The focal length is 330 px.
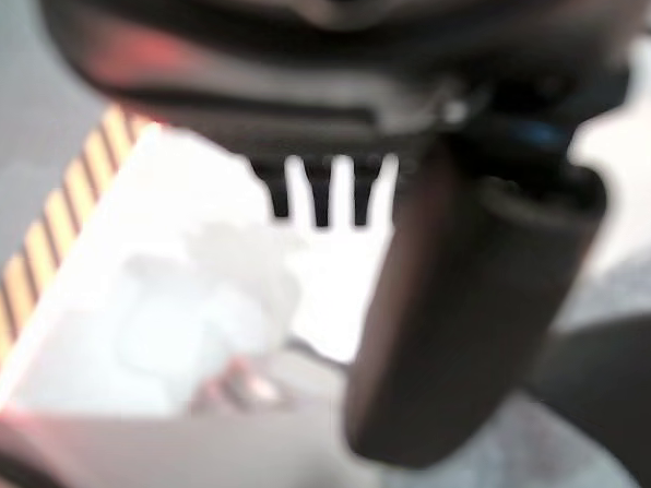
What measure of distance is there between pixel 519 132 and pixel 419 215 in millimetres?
22

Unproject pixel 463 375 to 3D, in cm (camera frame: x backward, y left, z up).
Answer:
(-7.1, -3.1, -2.9)

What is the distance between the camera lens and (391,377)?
80mm

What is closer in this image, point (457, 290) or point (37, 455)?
point (457, 290)

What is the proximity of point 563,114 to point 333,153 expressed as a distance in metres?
0.04

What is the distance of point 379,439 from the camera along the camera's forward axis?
8.8 centimetres

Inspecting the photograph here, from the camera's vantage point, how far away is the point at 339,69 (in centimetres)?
4.9

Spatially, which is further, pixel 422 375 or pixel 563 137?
pixel 422 375

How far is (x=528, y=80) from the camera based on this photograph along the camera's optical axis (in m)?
0.05

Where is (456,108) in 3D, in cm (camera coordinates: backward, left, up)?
(-5.6, -2.2, 2.3)

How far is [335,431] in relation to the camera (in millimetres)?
267

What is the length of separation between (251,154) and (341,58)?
0.129 ft

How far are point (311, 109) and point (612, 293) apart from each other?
0.58 metres

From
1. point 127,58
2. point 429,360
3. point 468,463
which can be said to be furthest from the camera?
point 468,463

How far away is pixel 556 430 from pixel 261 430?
337 millimetres

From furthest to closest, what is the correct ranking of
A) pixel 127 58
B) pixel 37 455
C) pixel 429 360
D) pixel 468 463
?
pixel 468 463 > pixel 37 455 > pixel 429 360 > pixel 127 58

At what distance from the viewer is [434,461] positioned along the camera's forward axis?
0.09 m

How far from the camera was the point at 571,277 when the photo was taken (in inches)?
2.10

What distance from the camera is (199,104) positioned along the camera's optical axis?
0.185 ft

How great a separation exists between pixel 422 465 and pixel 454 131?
9.2cm

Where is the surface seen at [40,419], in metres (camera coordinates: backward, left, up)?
(-0.147, 0.123, -0.077)

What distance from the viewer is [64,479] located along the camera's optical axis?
0.408 ft

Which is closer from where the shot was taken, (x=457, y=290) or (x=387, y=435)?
(x=457, y=290)
